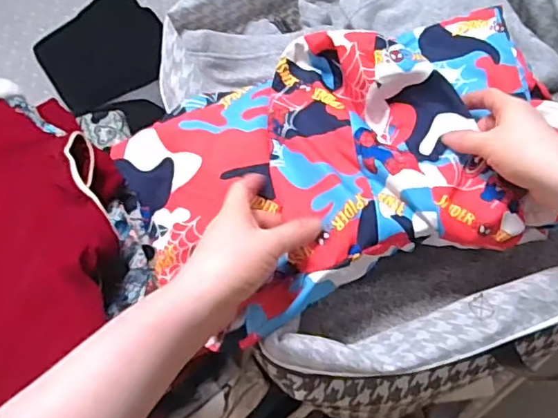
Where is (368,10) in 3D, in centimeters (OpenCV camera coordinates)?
(10.5, -23.4, 62.7)

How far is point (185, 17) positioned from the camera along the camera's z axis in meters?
0.62

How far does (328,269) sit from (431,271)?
0.13m

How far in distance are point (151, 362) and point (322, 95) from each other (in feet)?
0.93

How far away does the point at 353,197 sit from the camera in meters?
0.46

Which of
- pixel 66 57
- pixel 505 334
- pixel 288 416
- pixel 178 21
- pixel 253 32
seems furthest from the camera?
pixel 66 57

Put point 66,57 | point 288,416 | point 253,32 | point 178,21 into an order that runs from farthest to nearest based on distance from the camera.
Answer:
point 66,57 → point 288,416 → point 253,32 → point 178,21

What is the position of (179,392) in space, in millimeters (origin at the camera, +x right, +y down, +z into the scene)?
(-110, 210, 684)

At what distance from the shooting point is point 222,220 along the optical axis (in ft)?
1.46

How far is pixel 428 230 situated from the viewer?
45.4 centimetres

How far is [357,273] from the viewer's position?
19.00 inches

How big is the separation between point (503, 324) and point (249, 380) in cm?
34.8

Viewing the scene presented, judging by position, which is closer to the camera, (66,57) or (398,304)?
(398,304)

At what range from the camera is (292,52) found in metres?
0.55

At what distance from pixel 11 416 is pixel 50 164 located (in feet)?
1.08

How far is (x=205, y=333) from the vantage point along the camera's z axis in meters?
0.39

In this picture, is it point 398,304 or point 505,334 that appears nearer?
point 505,334

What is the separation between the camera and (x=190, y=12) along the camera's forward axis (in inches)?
24.39

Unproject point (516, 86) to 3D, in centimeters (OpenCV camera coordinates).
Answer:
(22.6, -11.8, 49.4)

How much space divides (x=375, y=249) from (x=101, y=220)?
10.72 inches

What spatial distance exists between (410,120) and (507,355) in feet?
0.75

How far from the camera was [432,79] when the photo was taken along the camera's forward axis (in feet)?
1.64

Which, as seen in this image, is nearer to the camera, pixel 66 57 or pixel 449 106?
pixel 449 106
